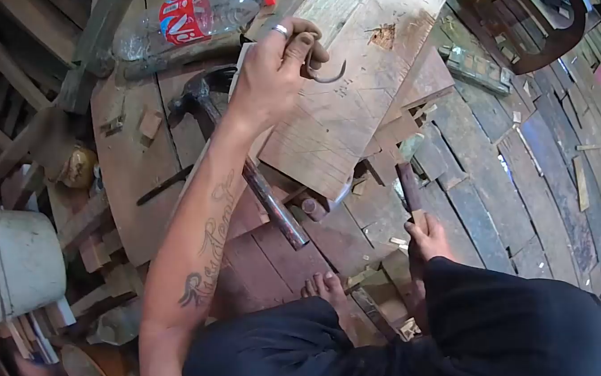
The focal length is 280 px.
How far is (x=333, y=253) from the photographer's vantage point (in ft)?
3.43

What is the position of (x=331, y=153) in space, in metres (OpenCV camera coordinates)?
(0.040, -0.045, 0.357)

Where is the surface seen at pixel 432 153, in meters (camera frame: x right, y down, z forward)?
(0.508, -0.127, 0.968)

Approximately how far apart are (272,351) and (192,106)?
0.35m

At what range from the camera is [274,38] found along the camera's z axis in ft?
0.81

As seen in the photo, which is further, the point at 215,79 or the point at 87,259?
the point at 87,259

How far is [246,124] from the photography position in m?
0.26

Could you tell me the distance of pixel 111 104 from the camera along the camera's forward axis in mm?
448

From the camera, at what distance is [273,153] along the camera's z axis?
368 millimetres

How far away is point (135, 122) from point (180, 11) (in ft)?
0.71

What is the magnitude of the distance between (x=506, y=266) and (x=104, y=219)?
58.12 inches

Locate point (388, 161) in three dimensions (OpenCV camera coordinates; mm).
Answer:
(274, -80, 831)

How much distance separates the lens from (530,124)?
0.91 meters

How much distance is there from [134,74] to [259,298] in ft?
3.28

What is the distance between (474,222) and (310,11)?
1.01m

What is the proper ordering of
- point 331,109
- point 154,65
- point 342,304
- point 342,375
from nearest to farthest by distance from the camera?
point 342,375, point 331,109, point 154,65, point 342,304

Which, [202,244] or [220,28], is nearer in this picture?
[202,244]

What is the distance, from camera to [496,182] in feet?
3.09

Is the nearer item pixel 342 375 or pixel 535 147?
pixel 342 375

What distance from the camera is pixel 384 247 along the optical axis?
104.2 centimetres

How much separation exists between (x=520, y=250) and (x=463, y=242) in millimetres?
315

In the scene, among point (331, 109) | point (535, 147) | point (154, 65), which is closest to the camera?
point (331, 109)

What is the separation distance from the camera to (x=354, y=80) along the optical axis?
0.35 meters
